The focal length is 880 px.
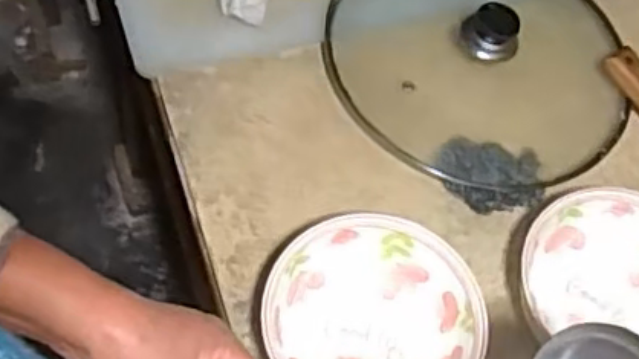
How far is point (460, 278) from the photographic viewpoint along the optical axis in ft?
2.337

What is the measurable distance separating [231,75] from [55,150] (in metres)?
0.790

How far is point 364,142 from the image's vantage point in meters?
0.820

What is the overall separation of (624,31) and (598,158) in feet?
0.528

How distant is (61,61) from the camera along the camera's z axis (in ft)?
5.225

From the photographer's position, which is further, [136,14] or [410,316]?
[136,14]

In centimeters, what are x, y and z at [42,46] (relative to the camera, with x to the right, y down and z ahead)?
(-50.7, -24.4, 158.9)

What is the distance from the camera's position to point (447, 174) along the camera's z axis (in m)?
0.802

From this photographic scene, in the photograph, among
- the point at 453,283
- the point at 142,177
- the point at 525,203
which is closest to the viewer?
the point at 453,283

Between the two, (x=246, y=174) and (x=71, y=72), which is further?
(x=71, y=72)

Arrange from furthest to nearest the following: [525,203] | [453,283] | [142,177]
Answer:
[142,177] → [525,203] → [453,283]

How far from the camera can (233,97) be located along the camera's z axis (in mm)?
828

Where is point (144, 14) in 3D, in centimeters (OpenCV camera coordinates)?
(-17.1, -16.1, 85.6)

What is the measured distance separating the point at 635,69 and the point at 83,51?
105.5cm

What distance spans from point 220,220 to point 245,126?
10.0 cm

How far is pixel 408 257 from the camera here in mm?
739

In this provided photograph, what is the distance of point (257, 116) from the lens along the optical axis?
0.823m

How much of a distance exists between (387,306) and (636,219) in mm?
232

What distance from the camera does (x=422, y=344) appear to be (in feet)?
2.408

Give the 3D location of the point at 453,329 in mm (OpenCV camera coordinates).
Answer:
(109, 122, 727)

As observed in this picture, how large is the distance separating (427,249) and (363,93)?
0.175 meters

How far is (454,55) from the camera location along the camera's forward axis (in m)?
0.860

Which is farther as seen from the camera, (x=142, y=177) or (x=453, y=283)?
(x=142, y=177)
